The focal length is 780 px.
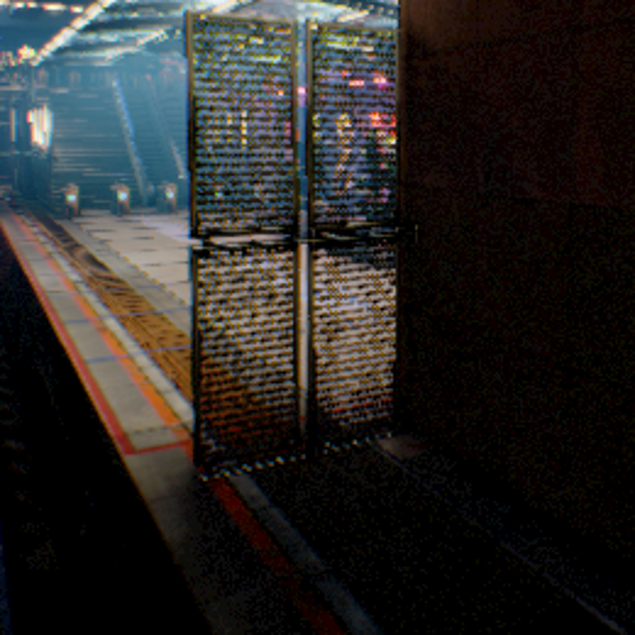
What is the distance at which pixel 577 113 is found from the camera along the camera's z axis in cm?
632

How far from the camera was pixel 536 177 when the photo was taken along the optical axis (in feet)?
22.9

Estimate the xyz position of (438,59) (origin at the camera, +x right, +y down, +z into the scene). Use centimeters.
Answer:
(135, -289, 831)

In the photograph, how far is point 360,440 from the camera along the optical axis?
377 inches

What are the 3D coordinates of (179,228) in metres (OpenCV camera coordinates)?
(-5.00, -3.65, 31.38)

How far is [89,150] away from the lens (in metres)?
43.4

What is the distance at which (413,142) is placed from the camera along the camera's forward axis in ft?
29.6

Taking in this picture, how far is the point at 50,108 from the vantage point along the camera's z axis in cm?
3694

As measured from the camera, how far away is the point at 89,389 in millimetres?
12228

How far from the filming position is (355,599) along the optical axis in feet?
21.5

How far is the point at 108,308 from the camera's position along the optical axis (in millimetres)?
17477
